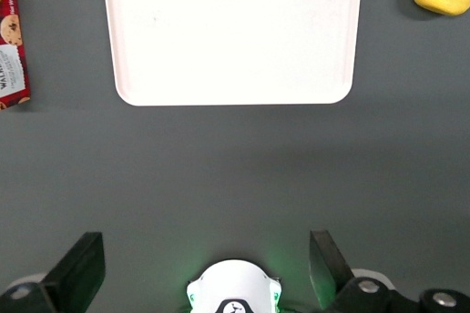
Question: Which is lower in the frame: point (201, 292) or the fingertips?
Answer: Point (201, 292).

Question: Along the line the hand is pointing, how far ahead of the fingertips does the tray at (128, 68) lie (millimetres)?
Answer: 419 millimetres.

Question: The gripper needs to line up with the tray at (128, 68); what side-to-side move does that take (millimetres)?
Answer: 148 millimetres to the left.

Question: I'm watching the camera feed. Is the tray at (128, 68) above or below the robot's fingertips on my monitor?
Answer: Above.

